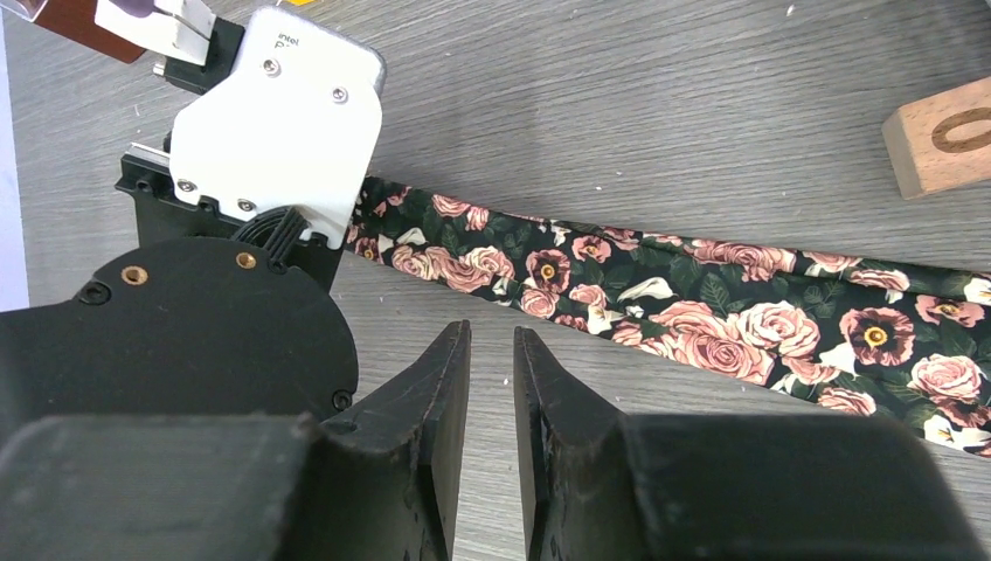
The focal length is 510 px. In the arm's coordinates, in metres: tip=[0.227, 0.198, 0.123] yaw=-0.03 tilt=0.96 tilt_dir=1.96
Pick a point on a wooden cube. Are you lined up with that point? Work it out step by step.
Wooden cube: pixel (937, 129)
Spot straight below the gripper: (599, 312)
Error right in the picture ≈ 0.117 m
Error up in the picture ≈ 0.067 m
Picture right, in the arm's axes = (cos(yaw), sin(yaw)) = (cos(-0.03), sin(-0.03)) = (1.000, -0.030)
Picture up, in the arm's axes = (-sin(yaw), cos(yaw)) = (0.030, 1.000)
Move = error right × picture right + error up × picture up = 0.117 × (1.000, -0.030) + 0.067 × (0.030, 1.000) = (0.119, 0.063) m
New position = tip + move = (0.227, 0.198) + (0.119, 0.063) = (0.346, 0.261) m
Length of the move = √(0.119² + 0.063²) = 0.135 m
Lined up (within 0.02 m)? 0.135 ≥ 0.02, so no
